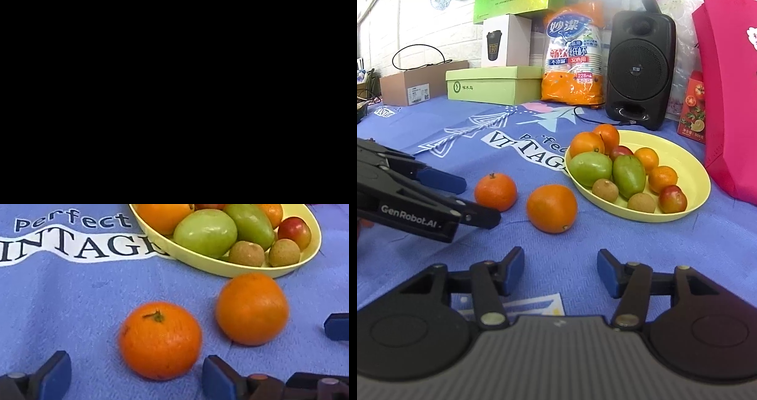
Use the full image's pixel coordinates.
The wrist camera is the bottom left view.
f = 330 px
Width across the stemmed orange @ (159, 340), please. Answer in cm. roughly 4.1cm
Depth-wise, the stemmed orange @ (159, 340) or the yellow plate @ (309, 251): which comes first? That's the stemmed orange.
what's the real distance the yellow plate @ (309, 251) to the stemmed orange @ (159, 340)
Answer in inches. Approximately 6.9in.
